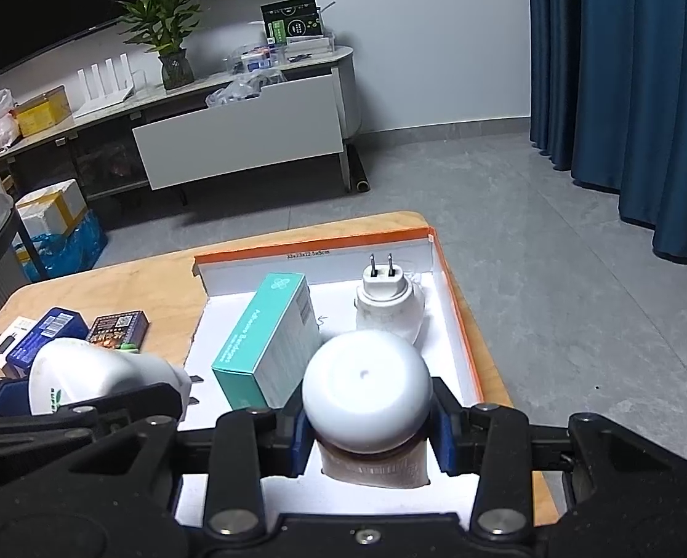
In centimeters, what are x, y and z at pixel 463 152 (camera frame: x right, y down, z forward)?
(43.8, -46.7, 160.5)

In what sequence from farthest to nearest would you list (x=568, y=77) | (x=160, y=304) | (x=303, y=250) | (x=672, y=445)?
(x=568, y=77) → (x=672, y=445) → (x=160, y=304) → (x=303, y=250)

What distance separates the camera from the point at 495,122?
1.667 meters

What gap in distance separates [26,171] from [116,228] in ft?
1.355

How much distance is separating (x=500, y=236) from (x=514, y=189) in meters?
0.289

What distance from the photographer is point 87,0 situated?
1.246m

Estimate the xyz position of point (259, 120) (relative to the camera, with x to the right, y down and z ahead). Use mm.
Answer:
(-234, -434, 1201)

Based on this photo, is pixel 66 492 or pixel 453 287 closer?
pixel 66 492

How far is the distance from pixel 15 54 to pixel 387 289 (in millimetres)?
1891

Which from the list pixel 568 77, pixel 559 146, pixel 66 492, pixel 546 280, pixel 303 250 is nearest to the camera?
pixel 66 492

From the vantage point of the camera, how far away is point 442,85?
1.593 metres

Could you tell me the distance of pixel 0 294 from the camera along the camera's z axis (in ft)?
2.109

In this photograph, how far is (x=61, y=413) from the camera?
112mm

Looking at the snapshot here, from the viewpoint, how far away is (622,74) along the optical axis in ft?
3.315

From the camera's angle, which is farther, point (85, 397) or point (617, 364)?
point (617, 364)

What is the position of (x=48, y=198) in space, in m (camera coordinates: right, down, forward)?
(-0.921, -0.250, 1.201)

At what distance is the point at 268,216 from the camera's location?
141.0 cm

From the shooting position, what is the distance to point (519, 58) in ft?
4.940

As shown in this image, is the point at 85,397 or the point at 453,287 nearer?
the point at 85,397

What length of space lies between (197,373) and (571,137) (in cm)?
140.6

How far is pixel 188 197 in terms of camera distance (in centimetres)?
163.0

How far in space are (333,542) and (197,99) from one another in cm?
138.3

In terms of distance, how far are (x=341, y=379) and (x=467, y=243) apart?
3.551ft
